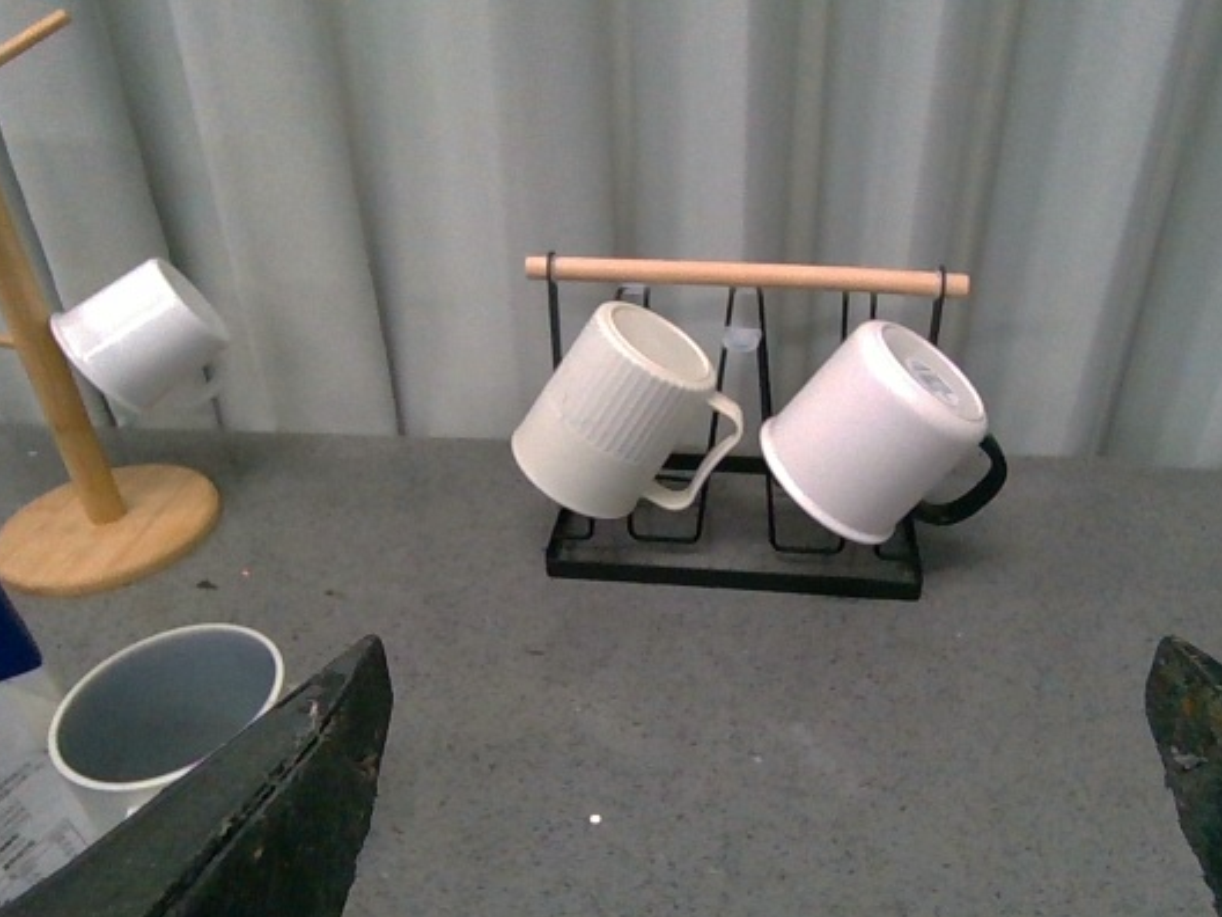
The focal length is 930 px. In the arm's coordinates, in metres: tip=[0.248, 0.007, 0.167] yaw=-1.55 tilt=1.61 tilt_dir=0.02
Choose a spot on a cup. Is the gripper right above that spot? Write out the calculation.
Cup: pixel (593, 443)
Where the gripper would land: below the picture
Gap right in the picture ~ -0.057 m
Gap up in the picture ~ 0.356 m
Picture right, in the arm's axes = (cos(yaw), sin(yaw)) = (cos(-1.55), sin(-1.55)) = (0.021, -1.000)
Picture up, in the arm's axes = (-sin(yaw), cos(yaw)) = (1.000, 0.021)
Move = gap right * picture right + gap up * picture up = -0.057 * (0.021, -1.000) + 0.356 * (1.000, 0.021) = (0.355, 0.064) m
Goal = tip + move = (0.248, 0.007) + (0.355, 0.064) = (0.603, 0.071) m
Distance to move = sqrt(0.355**2 + 0.064**2) = 0.361 m
Lined up (within 0.02 m)? 0.361 >= 0.02, so no
